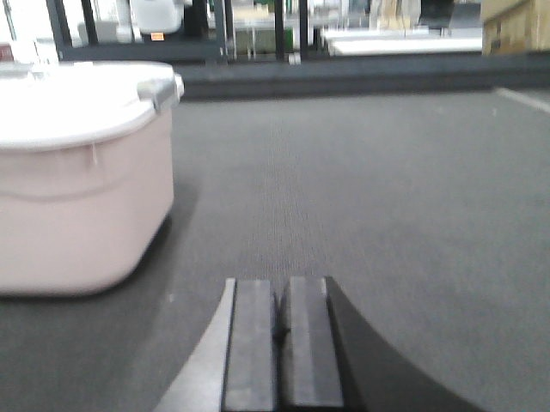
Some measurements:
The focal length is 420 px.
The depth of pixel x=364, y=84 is 104 cm.
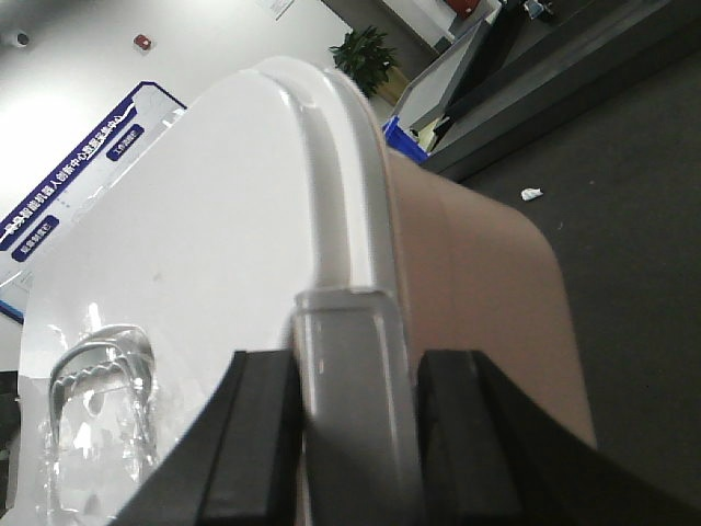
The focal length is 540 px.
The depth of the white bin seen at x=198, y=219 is 18 cm.
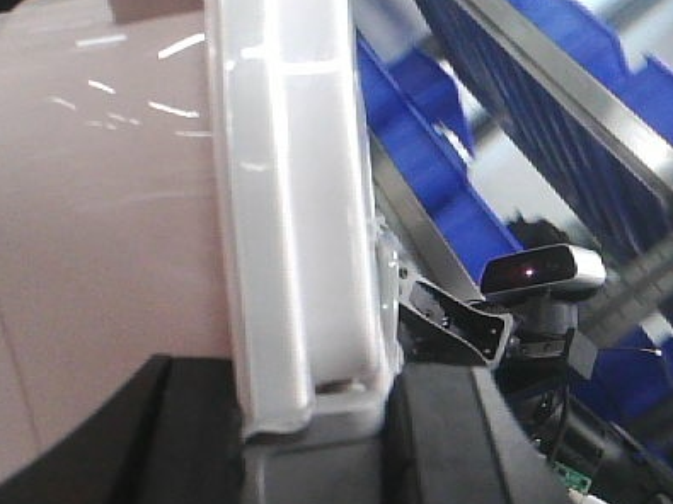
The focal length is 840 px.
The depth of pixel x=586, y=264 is 50 cm.
